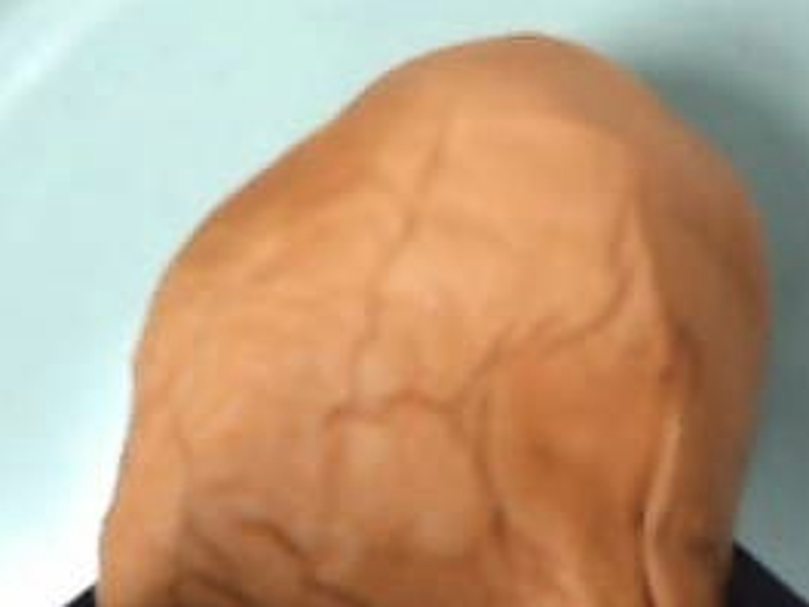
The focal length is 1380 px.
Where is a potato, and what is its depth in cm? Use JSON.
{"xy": [427, 504], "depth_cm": 8.7}
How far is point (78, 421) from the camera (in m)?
0.154
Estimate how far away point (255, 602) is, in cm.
8.8
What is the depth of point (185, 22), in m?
0.155
